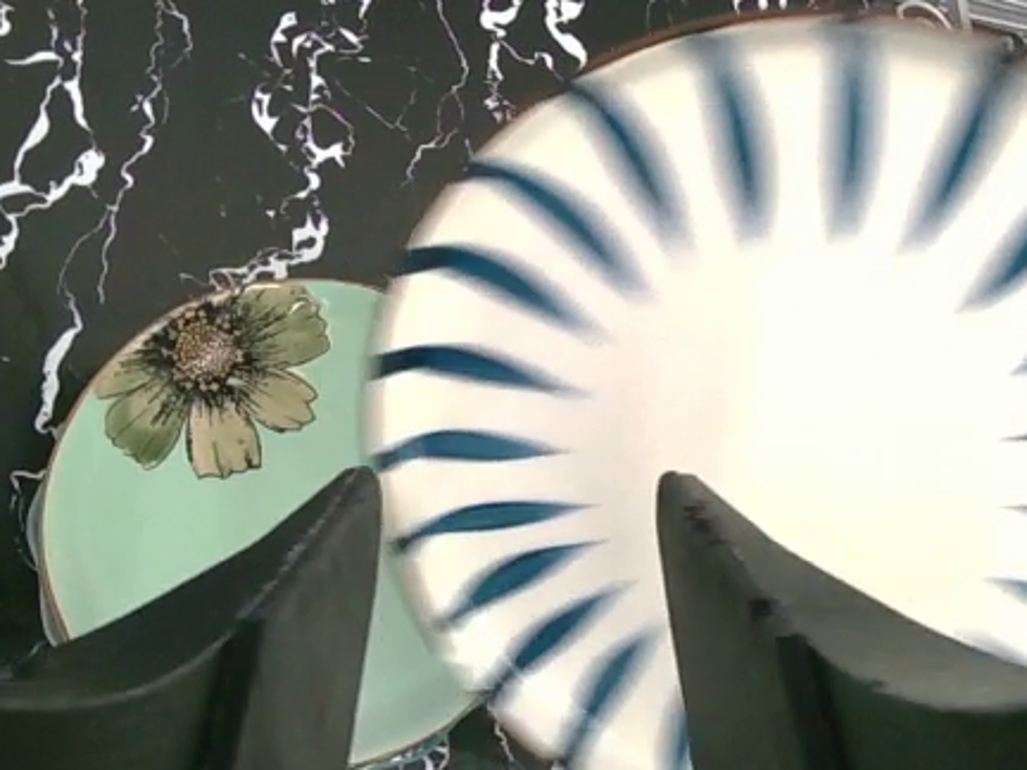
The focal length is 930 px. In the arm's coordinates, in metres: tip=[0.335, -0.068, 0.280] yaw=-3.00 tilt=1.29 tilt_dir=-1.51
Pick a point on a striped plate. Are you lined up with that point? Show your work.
Striped plate: pixel (876, 276)
Going straight down, the gripper lands at: (416, 603)
Error right in the picture ≈ 0.078 m
Error up in the picture ≈ 0.057 m
Picture right, in the arm's axes = (cos(yaw), sin(yaw)) = (cos(-3.00), sin(-3.00)) = (-0.990, -0.141)
Picture up, in the arm's axes = (-sin(yaw), cos(yaw)) = (0.141, -0.990)
Move = error right × picture right + error up × picture up = 0.078 × (-0.990, -0.141) + 0.057 × (0.141, -0.990) = (-0.069, -0.067) m
Target = tip + move = (0.335, -0.068) + (-0.069, -0.067) = (0.266, -0.135) m
Length of the move = √((-0.069)² + (-0.067)²) = 0.096 m
Lined up (within 0.02 m)? 0.096 ≥ 0.02, so no
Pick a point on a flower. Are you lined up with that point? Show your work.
Flower: pixel (210, 376)
Going straight down, the gripper lands at: (416, 603)
Error right in the picture ≈ -0.069 m
Error up in the picture ≈ 0.110 m
Picture right, in the arm's axes = (cos(yaw), sin(yaw)) = (cos(-3.00), sin(-3.00)) = (-0.990, -0.141)
Picture up, in the arm's axes = (-sin(yaw), cos(yaw)) = (0.141, -0.990)
Move = error right × picture right + error up × picture up = -0.069 × (-0.990, -0.141) + 0.110 × (0.141, -0.990) = (0.084, -0.099) m
Target = tip + move = (0.335, -0.068) + (0.084, -0.099) = (0.419, -0.167) m
Length of the move = √(0.084² + (-0.099)²) = 0.130 m
Lined up (within 0.02 m)? 0.130 ≥ 0.02, so no
